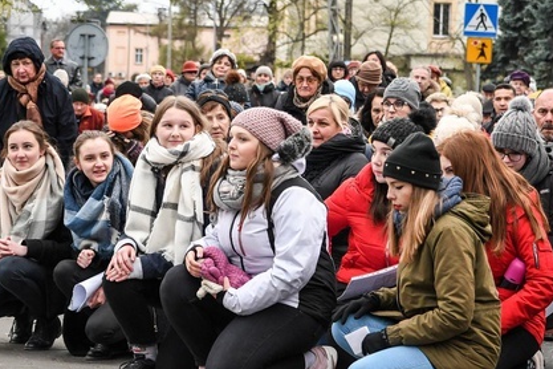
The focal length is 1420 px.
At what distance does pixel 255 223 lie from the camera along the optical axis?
24.3ft

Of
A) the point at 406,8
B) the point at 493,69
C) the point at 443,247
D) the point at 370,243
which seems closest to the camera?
the point at 443,247

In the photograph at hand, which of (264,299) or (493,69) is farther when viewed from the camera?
(493,69)

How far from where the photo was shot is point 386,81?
17.5m

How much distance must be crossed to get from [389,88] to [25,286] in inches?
131

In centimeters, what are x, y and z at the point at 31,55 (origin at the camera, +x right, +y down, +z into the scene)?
(-192, -101, 1114)

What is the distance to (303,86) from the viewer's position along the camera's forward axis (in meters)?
12.4

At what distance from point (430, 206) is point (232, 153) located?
112 centimetres

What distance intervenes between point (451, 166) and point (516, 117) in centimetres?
172

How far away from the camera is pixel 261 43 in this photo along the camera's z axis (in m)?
66.8

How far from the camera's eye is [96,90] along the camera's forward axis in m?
41.3

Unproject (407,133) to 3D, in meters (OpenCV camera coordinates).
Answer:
(0.75, -0.29, 8.08)

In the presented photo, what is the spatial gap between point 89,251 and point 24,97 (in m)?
2.74

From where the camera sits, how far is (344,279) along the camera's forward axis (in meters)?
8.17

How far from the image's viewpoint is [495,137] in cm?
878

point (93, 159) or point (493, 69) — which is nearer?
point (93, 159)

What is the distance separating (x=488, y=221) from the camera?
22.9ft

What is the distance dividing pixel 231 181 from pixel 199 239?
0.55m

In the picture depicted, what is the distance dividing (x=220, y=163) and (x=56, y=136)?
13.3 ft

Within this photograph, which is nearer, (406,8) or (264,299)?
(264,299)

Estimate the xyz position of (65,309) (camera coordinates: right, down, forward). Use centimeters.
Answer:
(-138, 82, 935)

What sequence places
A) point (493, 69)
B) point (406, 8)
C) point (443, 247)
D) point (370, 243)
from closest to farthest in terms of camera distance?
point (443, 247) < point (370, 243) < point (493, 69) < point (406, 8)

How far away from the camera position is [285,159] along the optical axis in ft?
24.2
